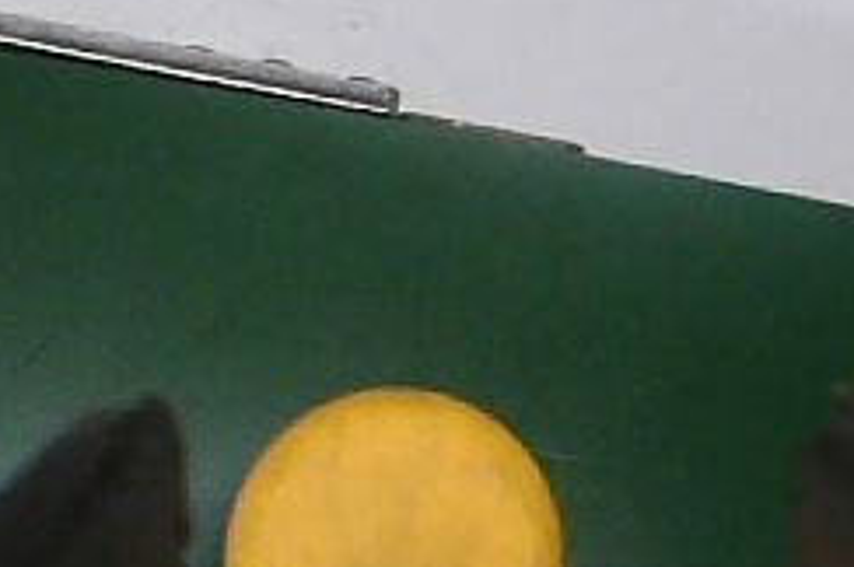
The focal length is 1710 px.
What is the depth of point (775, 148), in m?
0.374
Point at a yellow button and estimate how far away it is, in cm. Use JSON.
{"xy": [397, 530], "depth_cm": 19.8}
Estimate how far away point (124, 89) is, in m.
0.279
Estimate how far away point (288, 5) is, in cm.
36.4
